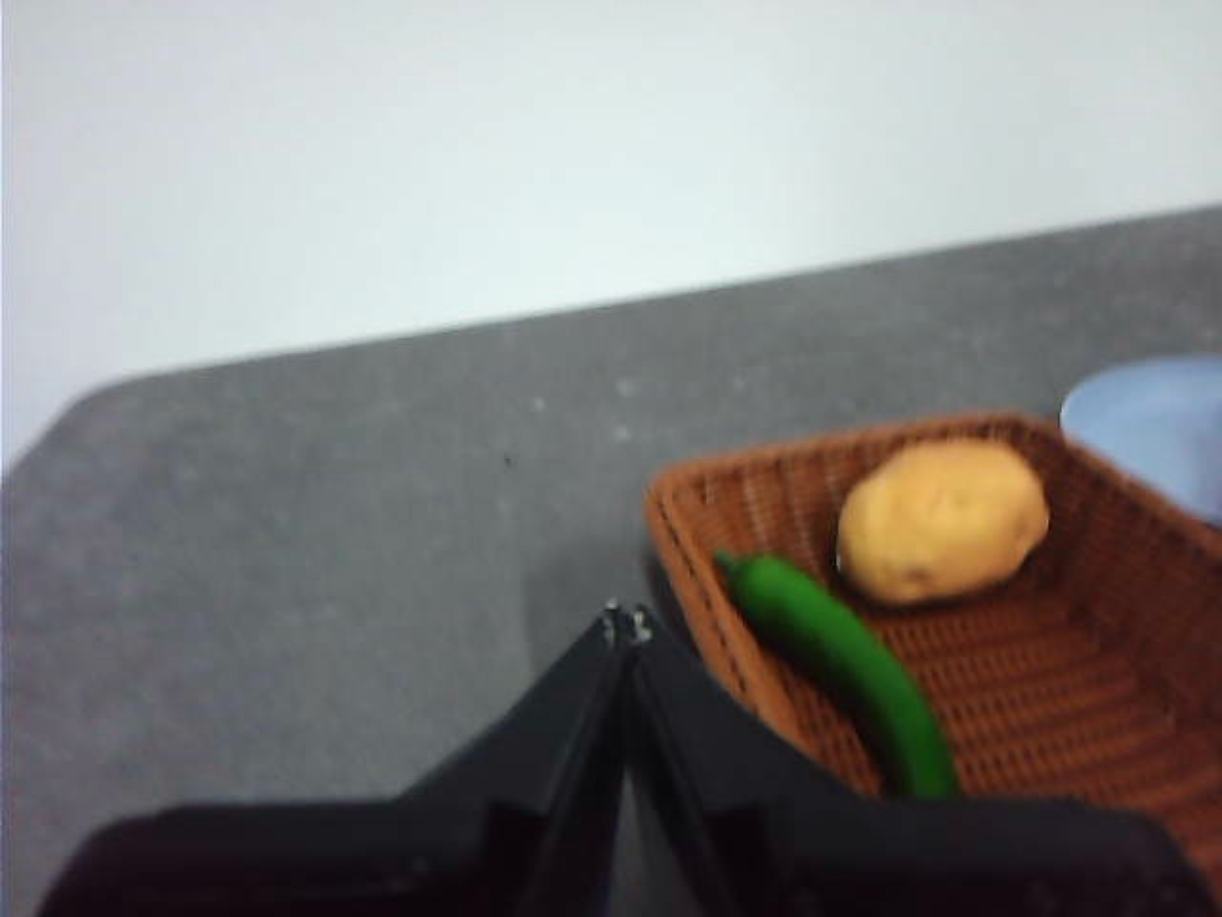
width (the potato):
8.6 cm.
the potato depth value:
33.9 cm.
